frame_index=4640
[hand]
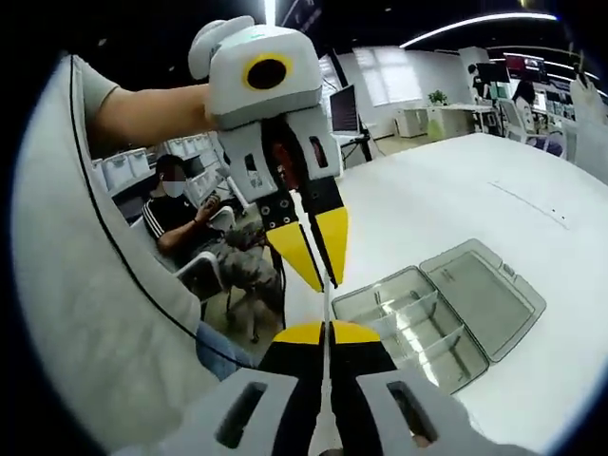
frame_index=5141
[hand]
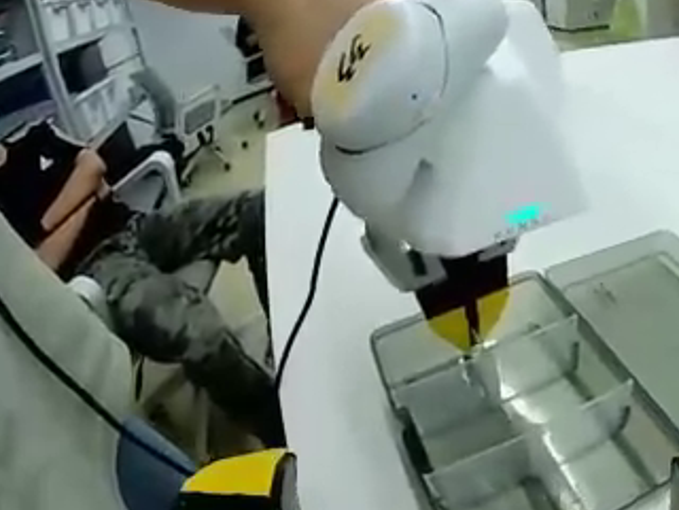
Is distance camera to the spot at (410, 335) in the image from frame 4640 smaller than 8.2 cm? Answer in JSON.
{"result": false}
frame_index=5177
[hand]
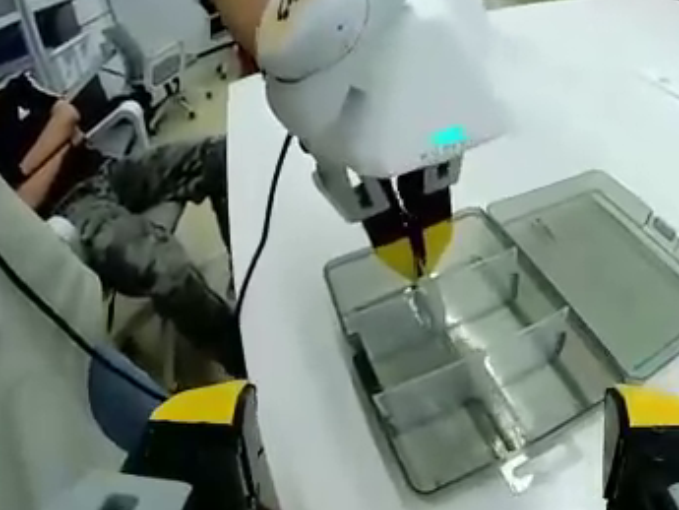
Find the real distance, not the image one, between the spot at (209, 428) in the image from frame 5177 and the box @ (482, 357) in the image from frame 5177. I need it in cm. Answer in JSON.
{"result_cm": 15.2}
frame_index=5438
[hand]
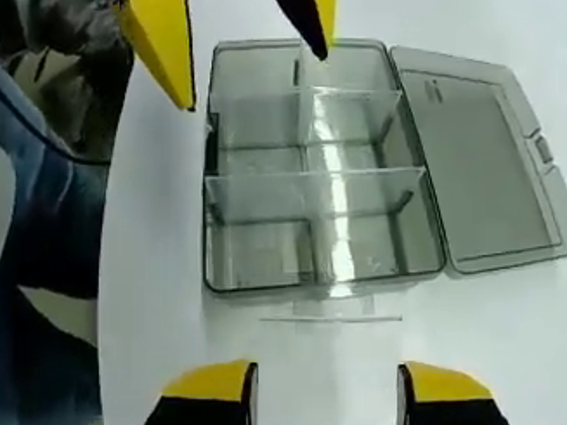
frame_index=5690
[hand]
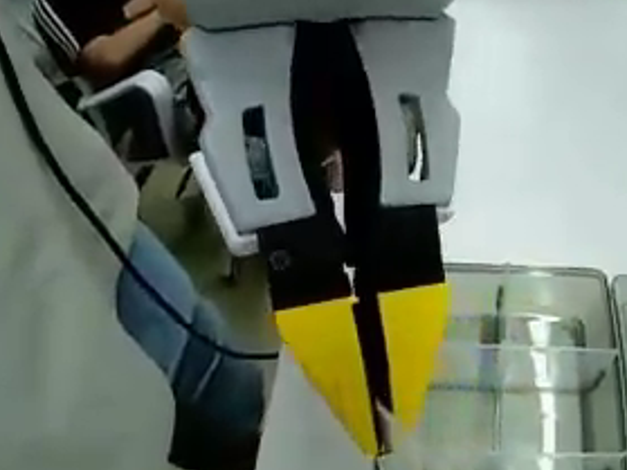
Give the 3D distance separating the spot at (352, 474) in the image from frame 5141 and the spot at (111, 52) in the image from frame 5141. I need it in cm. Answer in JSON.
{"result_cm": 379.5}
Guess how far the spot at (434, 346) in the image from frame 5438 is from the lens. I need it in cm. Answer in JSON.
{"result_cm": 19.2}
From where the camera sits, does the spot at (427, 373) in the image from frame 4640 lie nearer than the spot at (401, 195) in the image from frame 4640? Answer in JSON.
{"result": true}
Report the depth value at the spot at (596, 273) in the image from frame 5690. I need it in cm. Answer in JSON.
{"result_cm": 22.7}
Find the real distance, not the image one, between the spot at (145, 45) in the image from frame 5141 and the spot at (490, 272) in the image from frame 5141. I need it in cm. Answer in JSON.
{"result_cm": 427.8}
